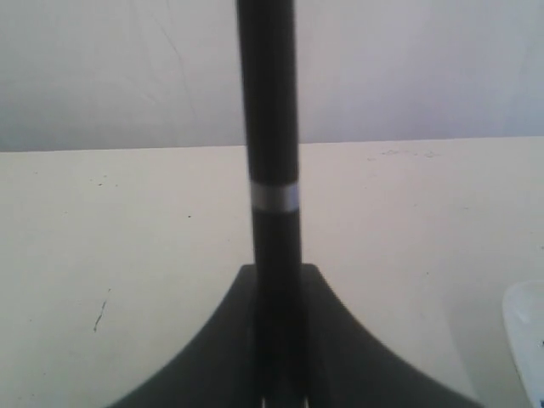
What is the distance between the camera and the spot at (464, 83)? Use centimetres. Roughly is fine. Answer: approx. 58 cm
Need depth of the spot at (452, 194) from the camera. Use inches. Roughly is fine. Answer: approx. 18 in
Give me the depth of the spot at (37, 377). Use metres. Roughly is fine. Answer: approx. 0.32 m
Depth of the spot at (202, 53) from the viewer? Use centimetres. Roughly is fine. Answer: approx. 57 cm
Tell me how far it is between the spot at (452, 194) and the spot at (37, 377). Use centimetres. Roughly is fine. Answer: approx. 42 cm
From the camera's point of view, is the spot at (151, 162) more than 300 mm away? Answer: yes
